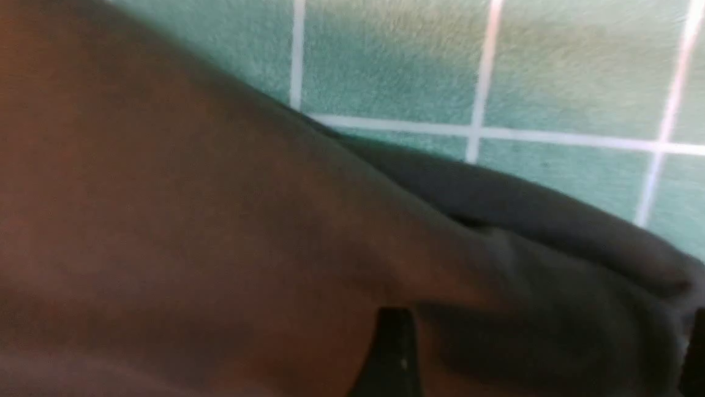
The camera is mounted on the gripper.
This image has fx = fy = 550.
From the lens, pixel column 17, row 64 is about 0.133 m away.
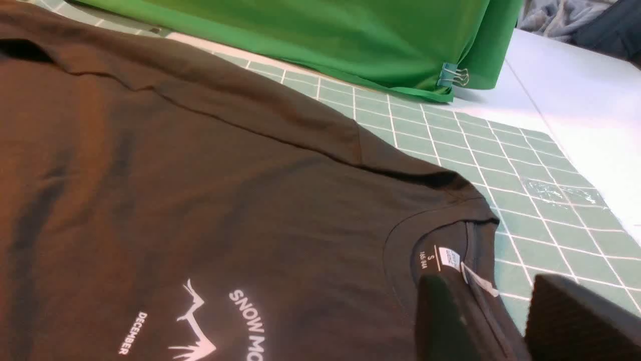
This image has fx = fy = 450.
From the lens, pixel column 151, row 147 is about 0.395 m away.
